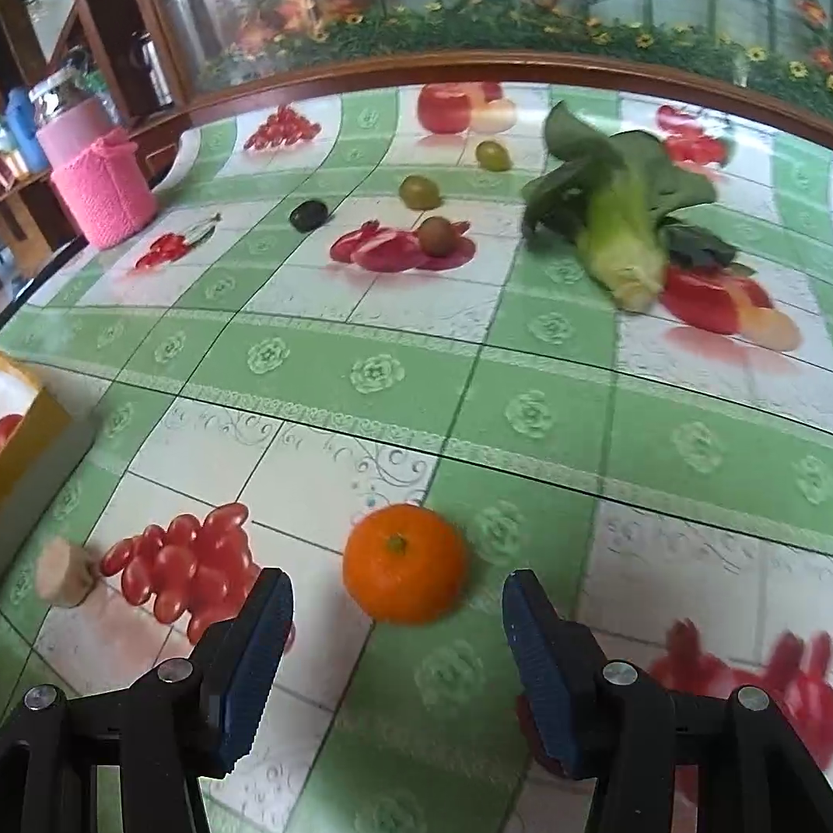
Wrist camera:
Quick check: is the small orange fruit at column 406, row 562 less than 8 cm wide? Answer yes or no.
Yes
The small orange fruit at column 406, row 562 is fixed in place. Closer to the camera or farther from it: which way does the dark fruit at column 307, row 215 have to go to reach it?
Closer
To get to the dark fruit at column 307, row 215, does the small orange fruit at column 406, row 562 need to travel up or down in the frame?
Up
